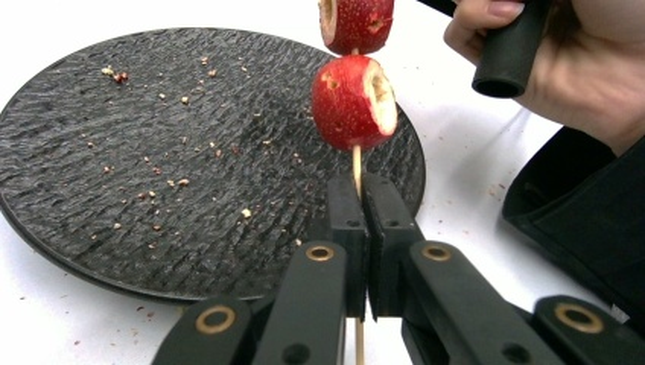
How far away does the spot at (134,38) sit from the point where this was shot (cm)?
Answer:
Roughly 21.0 centimetres.
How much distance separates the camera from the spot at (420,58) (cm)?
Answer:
Roughly 33.9 centimetres.
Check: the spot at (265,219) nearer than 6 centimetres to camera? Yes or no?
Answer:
No.
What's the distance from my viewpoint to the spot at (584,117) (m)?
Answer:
Roughly 0.146 metres.
